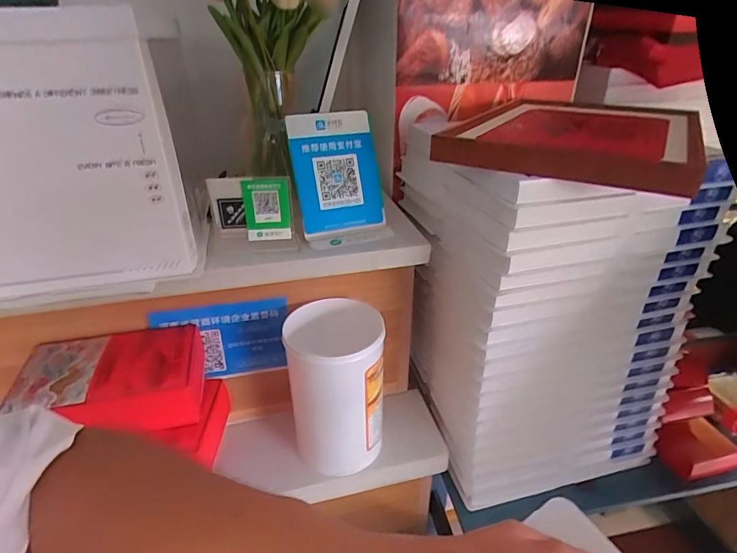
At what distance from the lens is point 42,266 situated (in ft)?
1.461

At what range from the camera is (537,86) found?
746mm

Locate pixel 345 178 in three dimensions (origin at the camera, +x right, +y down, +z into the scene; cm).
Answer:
(-3.0, -12.7, 56.9)

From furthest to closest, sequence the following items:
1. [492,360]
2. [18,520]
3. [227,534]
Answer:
[492,360] → [18,520] → [227,534]

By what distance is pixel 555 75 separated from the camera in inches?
29.19

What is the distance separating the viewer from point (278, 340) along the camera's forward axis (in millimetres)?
626

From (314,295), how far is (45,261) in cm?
31.0

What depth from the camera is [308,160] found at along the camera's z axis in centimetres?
55.8

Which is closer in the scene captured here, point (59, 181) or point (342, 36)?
point (59, 181)

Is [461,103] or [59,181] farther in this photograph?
[461,103]

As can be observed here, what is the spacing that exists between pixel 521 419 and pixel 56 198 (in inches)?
24.37

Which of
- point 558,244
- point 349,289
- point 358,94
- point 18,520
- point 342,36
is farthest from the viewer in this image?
point 358,94

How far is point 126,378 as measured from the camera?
502mm

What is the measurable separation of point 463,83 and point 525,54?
10.8 cm

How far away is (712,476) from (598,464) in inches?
7.61

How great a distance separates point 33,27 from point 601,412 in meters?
0.806

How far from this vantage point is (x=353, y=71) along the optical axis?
30.62 inches

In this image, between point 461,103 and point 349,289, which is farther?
point 461,103

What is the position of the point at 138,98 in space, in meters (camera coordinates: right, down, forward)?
(-0.203, -0.157, 0.388)

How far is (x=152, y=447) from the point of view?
0.902ft

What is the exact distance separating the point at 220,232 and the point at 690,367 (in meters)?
0.768

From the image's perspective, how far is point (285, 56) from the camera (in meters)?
0.600

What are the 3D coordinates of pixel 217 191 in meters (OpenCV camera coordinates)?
(-0.181, -0.101, 0.526)
